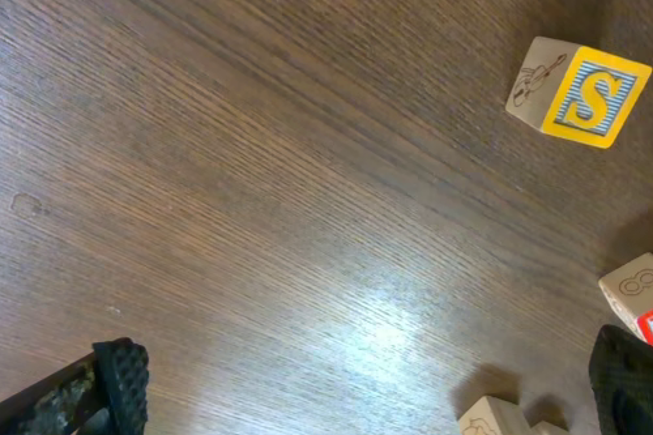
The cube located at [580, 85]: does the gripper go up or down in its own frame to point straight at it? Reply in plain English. For pointing at the cube located at [580, 85], the required vertical shift in the gripper's own frame is up.
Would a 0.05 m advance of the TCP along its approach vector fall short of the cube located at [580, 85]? yes
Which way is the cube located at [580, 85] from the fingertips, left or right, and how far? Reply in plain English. Seen from the wrist camera, the cube located at [580, 85] is offset from the fingertips by 7.7 cm right.
